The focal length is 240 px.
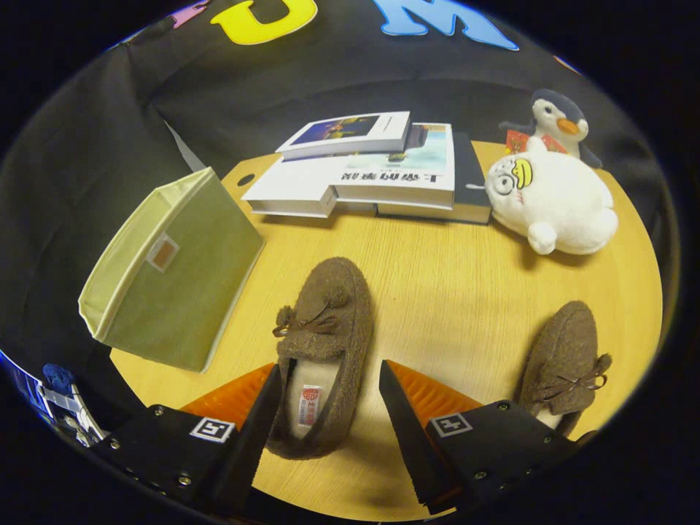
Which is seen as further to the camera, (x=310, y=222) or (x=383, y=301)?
(x=310, y=222)

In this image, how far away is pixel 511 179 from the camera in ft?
0.71

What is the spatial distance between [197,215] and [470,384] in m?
0.36

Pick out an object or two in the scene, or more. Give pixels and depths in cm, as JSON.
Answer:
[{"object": "desk", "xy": [453, 292], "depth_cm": 24.7}]

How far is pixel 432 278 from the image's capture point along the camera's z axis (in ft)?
0.86

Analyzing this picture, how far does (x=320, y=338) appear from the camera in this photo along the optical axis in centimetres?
18.1

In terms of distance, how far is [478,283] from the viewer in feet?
0.80

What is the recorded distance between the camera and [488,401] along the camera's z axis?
164mm

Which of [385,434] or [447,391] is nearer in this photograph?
[447,391]

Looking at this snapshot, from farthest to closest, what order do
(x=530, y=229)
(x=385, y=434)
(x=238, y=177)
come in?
1. (x=238, y=177)
2. (x=530, y=229)
3. (x=385, y=434)

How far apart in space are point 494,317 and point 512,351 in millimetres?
49

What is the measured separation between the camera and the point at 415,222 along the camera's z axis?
321 millimetres

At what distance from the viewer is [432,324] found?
0.755ft

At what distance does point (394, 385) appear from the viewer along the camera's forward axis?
0.11 meters

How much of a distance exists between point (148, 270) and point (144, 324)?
0.07m

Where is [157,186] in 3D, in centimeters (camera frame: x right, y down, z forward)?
(-75.1, -36.4, 67.8)

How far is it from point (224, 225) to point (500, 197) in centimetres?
35.1

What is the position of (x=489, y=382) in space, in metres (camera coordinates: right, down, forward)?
(0.140, 0.131, 0.176)
